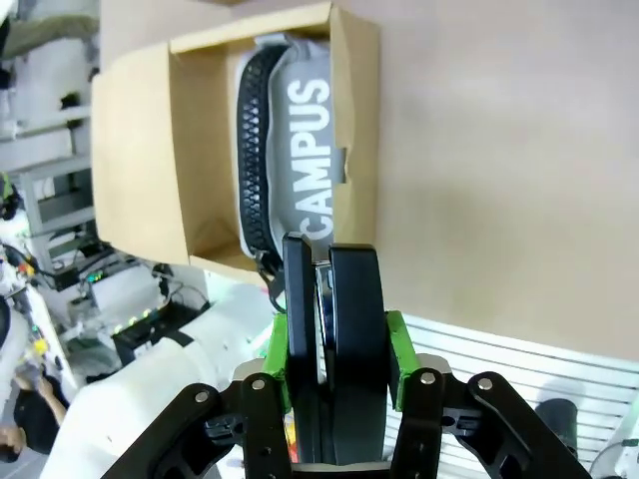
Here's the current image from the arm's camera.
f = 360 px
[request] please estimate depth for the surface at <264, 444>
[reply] 77 mm.
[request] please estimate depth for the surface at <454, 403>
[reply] 96 mm.
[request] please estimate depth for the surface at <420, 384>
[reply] 97 mm.
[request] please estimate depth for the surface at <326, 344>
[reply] 124 mm.
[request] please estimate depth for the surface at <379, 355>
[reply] 121 mm.
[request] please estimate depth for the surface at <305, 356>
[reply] 120 mm.
